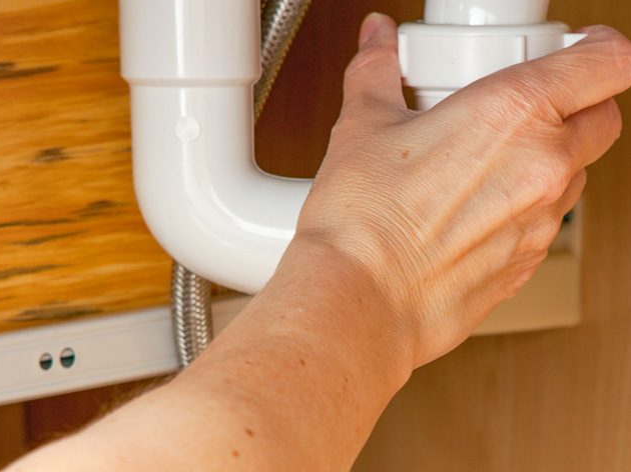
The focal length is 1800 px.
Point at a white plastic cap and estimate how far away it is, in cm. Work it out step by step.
Position in the image: (470, 54)
Opposite edges: (400, 68), (582, 34)
Span in pixels = sqrt((582 - 400)^2 + (68 - 34)^2) = 185 px
Physical span: about 6.0 cm
Depth = focal length * physical span / span in pixels = 1800 * 6.0 / 185 = 58.4 cm
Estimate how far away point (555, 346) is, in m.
0.85
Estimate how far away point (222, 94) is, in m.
0.60
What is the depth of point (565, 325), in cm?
82.7
